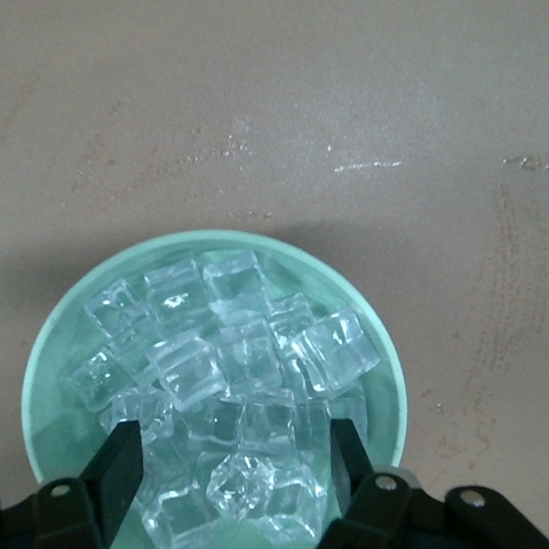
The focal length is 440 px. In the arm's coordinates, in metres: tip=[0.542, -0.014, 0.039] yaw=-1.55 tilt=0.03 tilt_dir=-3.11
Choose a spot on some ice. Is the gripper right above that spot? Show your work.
Ice: pixel (219, 379)
Going straight down, the gripper lands at: (236, 429)
Error right in the image ≈ -0.006 m
Error up in the image ≈ 0.020 m
Image right, in the arm's axes = (cos(yaw), sin(yaw)) = (cos(-1.55), sin(-1.55)) = (0.021, -1.000)
Image up, in the arm's axes = (-sin(yaw), cos(yaw)) = (1.000, 0.021)
Move = error right × image right + error up × image up = -0.006 × (0.021, -1.000) + 0.020 × (1.000, 0.021) = (0.020, 0.006) m
Goal = tip + move = (0.542, -0.014) + (0.020, 0.006) = (0.562, -0.008) m
Length of the move = √(0.020² + 0.006²) = 0.021 m
Lined up (within 0.02 m)? 0.021 ≥ 0.02, so no
